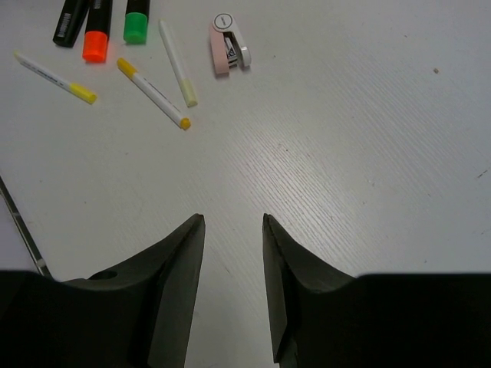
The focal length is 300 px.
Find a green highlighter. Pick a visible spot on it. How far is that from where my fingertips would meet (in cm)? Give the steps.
Where the fingertips would meet: at (232, 221), depth: about 14.9 cm
Green highlighter: at (139, 27), depth: about 35.9 cm
Forward = object depth - fingertip depth = 35.9 - 14.9 = 21.0 cm
Right of the fingertips: about -12.2 cm
Down from the fingertips: about -21.1 cm
Total distance = sqrt(forward^2 + right^2 + down^2) = sqrt(21.0^2 + (-12.2)^2 + (-21.1)^2) = 32.2 cm
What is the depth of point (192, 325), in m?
0.296
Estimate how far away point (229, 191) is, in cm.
32.4
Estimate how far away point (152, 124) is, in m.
0.345
